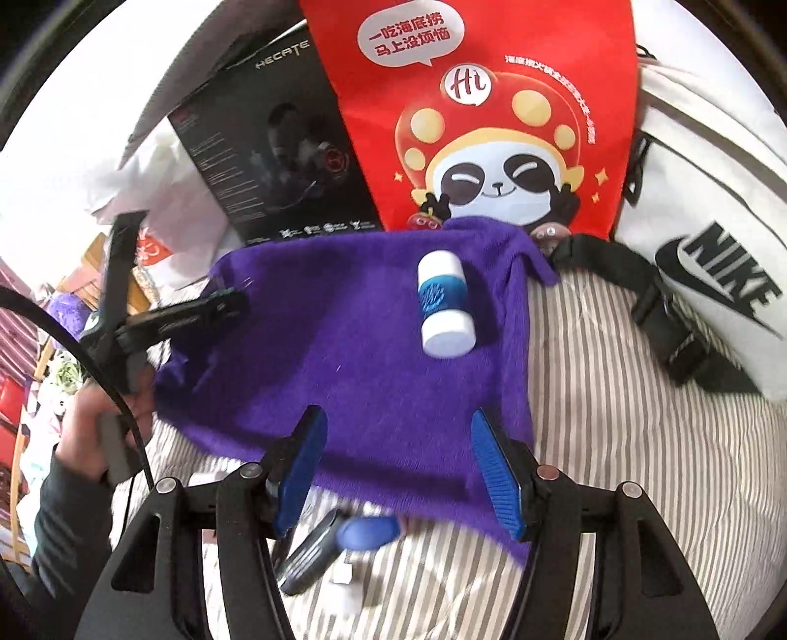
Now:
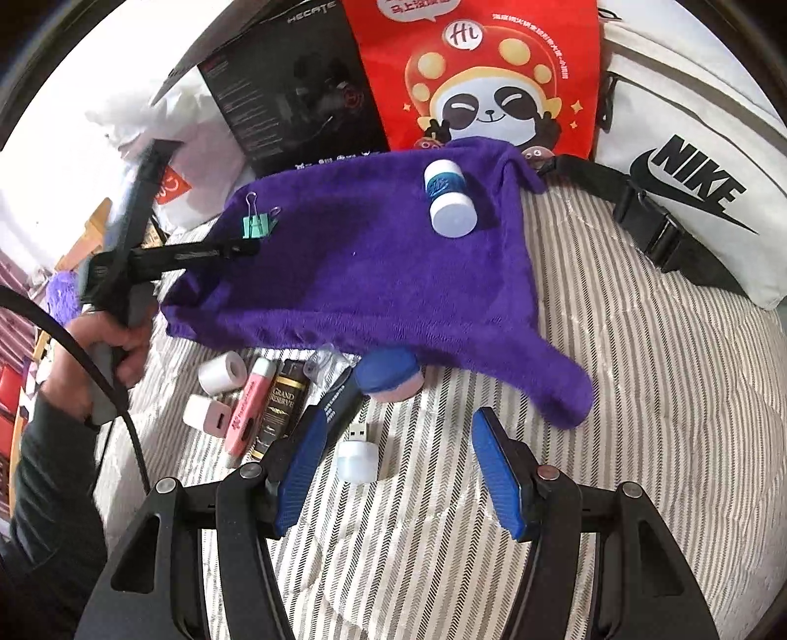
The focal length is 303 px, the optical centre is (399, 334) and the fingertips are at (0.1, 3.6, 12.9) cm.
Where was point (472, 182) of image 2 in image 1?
[473, 276]
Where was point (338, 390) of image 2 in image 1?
[323, 532]
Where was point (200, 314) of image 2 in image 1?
[187, 404]
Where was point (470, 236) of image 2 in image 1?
[467, 357]
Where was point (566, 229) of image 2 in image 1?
[577, 338]
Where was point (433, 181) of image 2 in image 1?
[426, 287]
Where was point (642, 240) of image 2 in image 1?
[661, 353]
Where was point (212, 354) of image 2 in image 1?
[201, 455]
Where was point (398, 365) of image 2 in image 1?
[380, 533]
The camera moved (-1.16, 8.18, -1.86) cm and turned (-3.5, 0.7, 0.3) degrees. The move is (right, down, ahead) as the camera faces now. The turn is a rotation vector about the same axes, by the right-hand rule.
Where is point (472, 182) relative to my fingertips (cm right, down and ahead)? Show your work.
In image 1: (473, 276)
Lens distortion: too large to triangulate
Estimated depth ~ 25.9 cm
Right of the camera ~ 7.0 cm
Down from the camera ~ -14.6 cm
Offset = (right, down, depth) - fingertips = (7.0, -14.6, 25.9) - (0.1, 3.6, 12.9) = (6.9, -18.2, 13.0) cm
Is that point where the fingertips would close? no
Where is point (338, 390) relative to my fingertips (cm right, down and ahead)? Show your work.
In image 1: (323, 532)
Lens distortion: too large to triangulate
Estimated depth ~ 18.5 cm
Right of the camera ~ -3.9 cm
Down from the camera ~ 3.5 cm
Offset = (right, down, depth) - fingertips = (-3.9, 3.5, 18.5) - (0.1, 3.6, 12.9) = (-4.0, -0.1, 5.6) cm
Is that point where the fingertips would close? no
